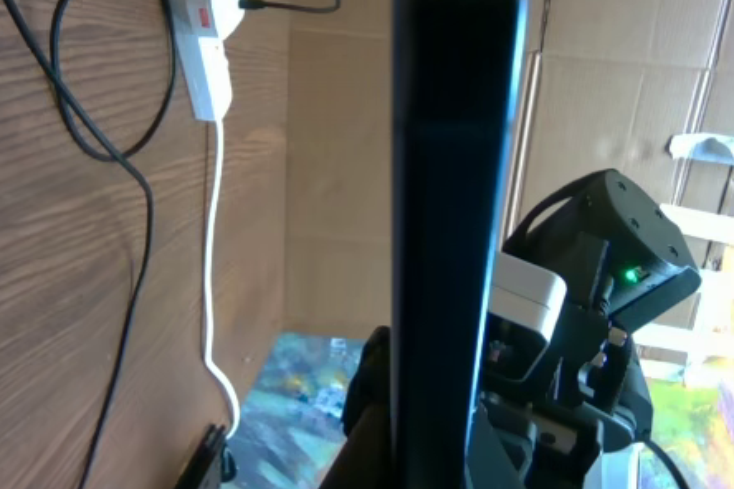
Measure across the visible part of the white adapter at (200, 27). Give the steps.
Actual size ≈ 6.1 cm
Edges: (176, 34), (241, 18)
Apparent size = sqrt((241 - 176)^2 + (34 - 18)^2) = 67 px
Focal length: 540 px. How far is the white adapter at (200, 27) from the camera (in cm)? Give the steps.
Distance from the camera = focal length * actual size / apparent size = 540 * 6.1 / 67 = 49.2 cm
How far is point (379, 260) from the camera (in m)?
1.064
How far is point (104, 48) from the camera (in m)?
0.397
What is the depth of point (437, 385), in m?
0.065
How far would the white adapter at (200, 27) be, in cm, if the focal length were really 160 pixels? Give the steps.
Distance from the camera = focal length * actual size / apparent size = 160 * 6.1 / 67 = 14.6 cm
